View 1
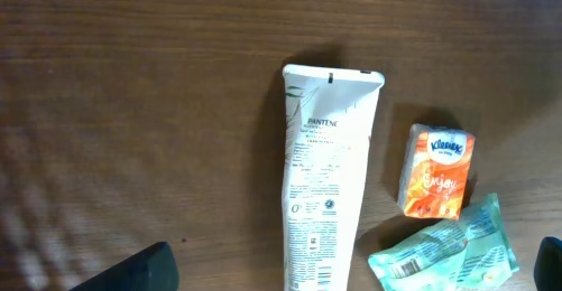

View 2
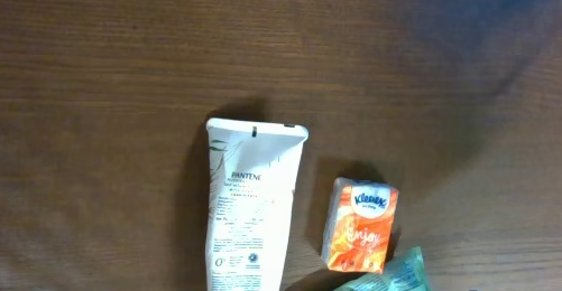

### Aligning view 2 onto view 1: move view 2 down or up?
up

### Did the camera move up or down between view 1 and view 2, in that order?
up

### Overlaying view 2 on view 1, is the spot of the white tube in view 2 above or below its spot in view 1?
below

